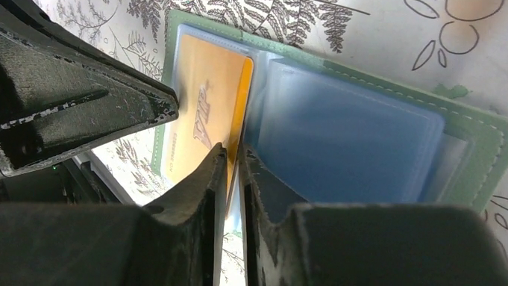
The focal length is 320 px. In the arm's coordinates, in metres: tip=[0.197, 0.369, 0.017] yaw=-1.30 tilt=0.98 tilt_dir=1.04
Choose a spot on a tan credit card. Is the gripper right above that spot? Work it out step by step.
Tan credit card: pixel (212, 69)
Where the gripper would land: (240, 147)
Gap right in the picture ≈ -0.019 m
Gap up in the picture ≈ 0.034 m
Picture right, in the arm's axes = (cos(yaw), sin(yaw)) = (cos(-1.30), sin(-1.30)) = (0.267, -0.964)
Picture up, in the arm's axes = (-sin(yaw), cos(yaw)) = (0.964, 0.267)
Move = gap right × picture right + gap up × picture up = -0.019 × (0.267, -0.964) + 0.034 × (0.964, 0.267) = (0.028, 0.027) m
Goal = tip + move = (0.197, 0.369) + (0.028, 0.027) = (0.225, 0.396) m
Distance to move = √(0.028² + 0.027²) = 0.039 m
Lined up (within 0.02 m)? 0.039 ≥ 0.02, so no
